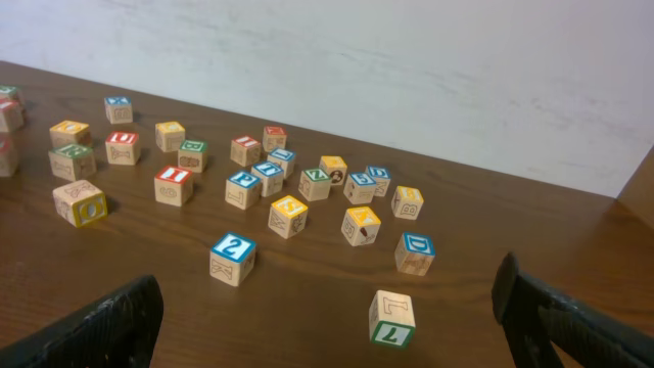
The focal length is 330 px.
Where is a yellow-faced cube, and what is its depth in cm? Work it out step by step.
Position in the image: (289, 211)
Endpoints: (270, 205), (304, 227)
Apparent size = sqrt((304 - 270)^2 + (227 - 205)^2) = 40 px
Real size: about 4.5 cm
Depth = focal length * real size / apparent size = 330 * 4.5 / 40 = 37.1 cm
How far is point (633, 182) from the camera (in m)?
0.623
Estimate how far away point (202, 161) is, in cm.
41.8
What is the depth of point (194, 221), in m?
0.352
